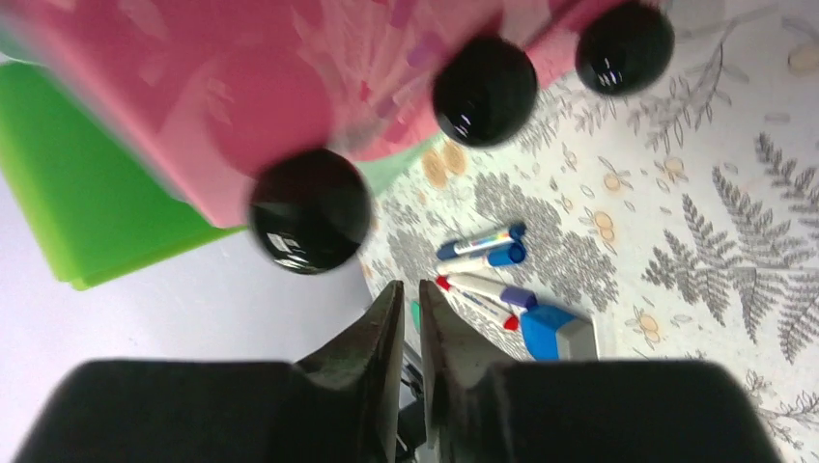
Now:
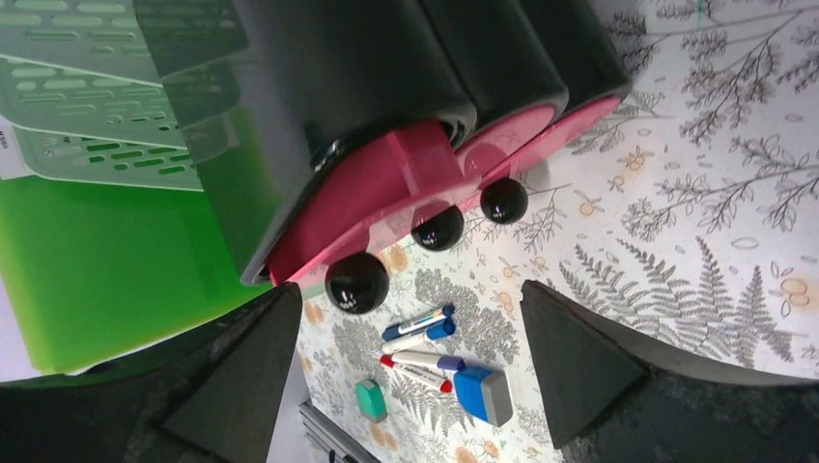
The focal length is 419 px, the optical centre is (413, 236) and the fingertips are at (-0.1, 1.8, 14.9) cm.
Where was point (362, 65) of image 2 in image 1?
out of view
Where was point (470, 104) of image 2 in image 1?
out of view
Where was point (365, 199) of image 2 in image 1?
out of view
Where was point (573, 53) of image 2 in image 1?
out of view
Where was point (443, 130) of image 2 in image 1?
out of view
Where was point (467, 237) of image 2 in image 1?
[549, 126]
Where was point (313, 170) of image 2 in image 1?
out of view
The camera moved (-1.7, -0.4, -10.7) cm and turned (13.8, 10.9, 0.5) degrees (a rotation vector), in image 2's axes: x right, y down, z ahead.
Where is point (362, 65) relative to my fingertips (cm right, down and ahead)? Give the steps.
Match in image 1: out of view, so can't triangulate
Depth ~ 12.7 cm
Right of the camera = (x - centre x) * depth / focal length = (362 - 413) * 12.7 / 419 = -1.5 cm
Down from the camera = (y - centre y) * depth / focal length = (65 - 236) * 12.7 / 419 = -5.2 cm
From the fingertips = (right, down, depth) - fingertips = (-1.5, -5.2, 12.7) - (-0.1, 1.8, 14.9) = (-1.4, -7.0, -2.2) cm
Between the fingers? no
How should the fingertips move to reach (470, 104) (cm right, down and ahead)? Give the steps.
Match in image 1: out of view, so can't triangulate
Depth ~ 13.8 cm
Right of the camera = (x - centre x) * depth / focal length = (470 - 413) * 13.8 / 419 = 1.9 cm
Down from the camera = (y - centre y) * depth / focal length = (104 - 236) * 13.8 / 419 = -4.3 cm
From the fingertips = (right, down, depth) - fingertips = (1.9, -4.3, 13.8) - (-0.1, 1.8, 14.9) = (2.0, -6.1, -1.1) cm
Between the fingers? no
